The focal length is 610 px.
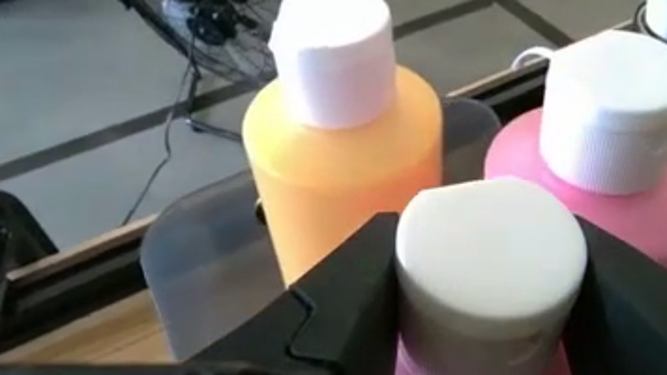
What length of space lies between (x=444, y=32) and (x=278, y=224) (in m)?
1.88

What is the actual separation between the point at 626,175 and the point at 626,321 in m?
0.06

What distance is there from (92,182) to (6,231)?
1.42m

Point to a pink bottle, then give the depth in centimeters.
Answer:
(615, 171), 11.5 centimeters

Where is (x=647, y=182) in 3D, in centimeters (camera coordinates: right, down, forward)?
(6.4, -0.1, 11.6)

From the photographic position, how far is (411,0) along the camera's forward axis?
6.885 ft

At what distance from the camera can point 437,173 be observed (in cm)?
15.9

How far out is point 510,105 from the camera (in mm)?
335

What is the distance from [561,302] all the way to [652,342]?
1.4 cm

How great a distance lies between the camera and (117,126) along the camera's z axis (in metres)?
1.80

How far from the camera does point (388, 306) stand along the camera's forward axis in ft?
0.29

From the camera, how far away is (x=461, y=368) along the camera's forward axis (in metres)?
0.09

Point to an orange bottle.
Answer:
(343,143)

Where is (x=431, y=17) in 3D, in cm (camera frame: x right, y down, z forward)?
(33.4, -57.4, 200.0)

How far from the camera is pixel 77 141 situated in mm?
1776

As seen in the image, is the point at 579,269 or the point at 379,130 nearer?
the point at 579,269

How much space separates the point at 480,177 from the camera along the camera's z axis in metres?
0.24

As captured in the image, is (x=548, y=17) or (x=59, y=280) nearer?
(x=59, y=280)

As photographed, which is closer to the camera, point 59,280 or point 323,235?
point 323,235
